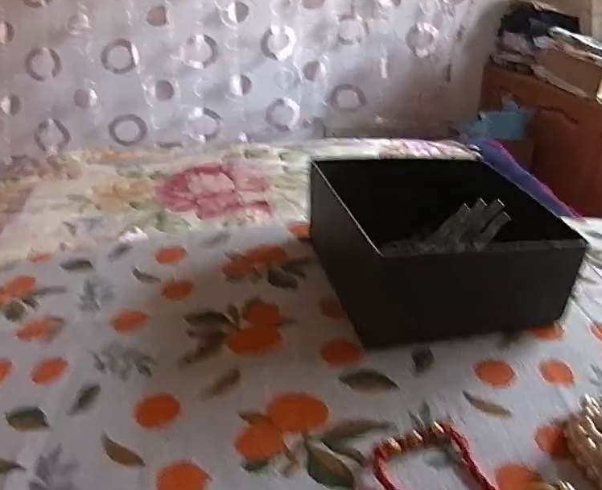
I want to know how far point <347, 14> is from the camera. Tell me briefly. Roughly 6.4 feet.
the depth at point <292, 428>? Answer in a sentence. I'd estimate 0.6 feet.
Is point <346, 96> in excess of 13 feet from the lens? Nope.
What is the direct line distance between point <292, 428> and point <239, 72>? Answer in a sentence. I get 6.5 feet.
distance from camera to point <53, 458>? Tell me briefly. Maybe 0.6 feet.
